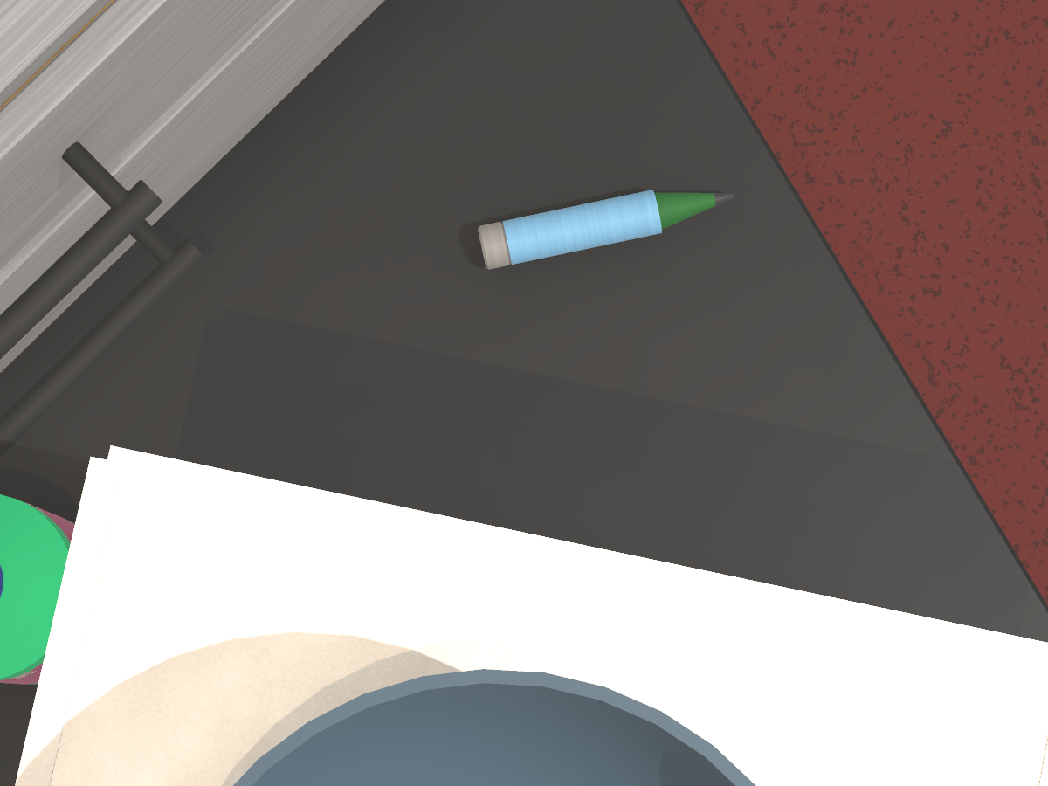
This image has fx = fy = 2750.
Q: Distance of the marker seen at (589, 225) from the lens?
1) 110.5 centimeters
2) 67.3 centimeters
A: 1
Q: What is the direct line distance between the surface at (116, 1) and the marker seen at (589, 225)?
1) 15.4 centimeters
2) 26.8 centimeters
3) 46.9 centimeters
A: 2
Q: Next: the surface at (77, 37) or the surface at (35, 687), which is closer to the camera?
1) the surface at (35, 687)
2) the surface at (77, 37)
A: 2
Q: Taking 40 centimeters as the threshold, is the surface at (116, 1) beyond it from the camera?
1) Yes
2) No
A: 1
